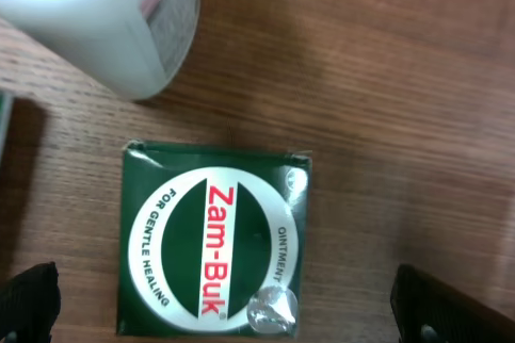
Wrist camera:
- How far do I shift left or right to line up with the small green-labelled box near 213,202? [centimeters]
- Left: 0.4cm.
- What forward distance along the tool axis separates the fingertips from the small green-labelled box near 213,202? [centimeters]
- About 2.1cm.
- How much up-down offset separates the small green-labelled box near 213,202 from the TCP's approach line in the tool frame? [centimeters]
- Up: 1.2cm.
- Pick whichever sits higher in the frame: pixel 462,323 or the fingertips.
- The fingertips.
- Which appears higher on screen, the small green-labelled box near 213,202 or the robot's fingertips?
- The small green-labelled box near 213,202.
